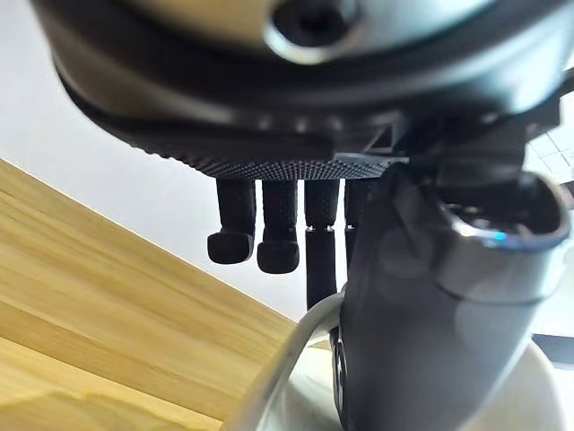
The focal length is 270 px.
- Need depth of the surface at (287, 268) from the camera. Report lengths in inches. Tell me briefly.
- The estimated depth of the surface at (287, 268) from the camera is 5.2 inches.
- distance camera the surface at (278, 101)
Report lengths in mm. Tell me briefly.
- In camera coordinates, the surface at (278, 101) has a depth of 46 millimeters.
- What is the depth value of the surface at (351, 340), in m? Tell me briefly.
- The distance between the lens and the surface at (351, 340) is 0.066 meters.
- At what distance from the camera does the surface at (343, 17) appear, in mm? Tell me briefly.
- From the lens, the surface at (343, 17) is about 36 millimeters away.
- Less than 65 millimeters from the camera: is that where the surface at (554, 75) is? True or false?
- true
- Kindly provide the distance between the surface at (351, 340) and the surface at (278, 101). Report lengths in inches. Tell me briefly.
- A string stretched from the surface at (351, 340) to the surface at (278, 101) would measure 2.2 inches.
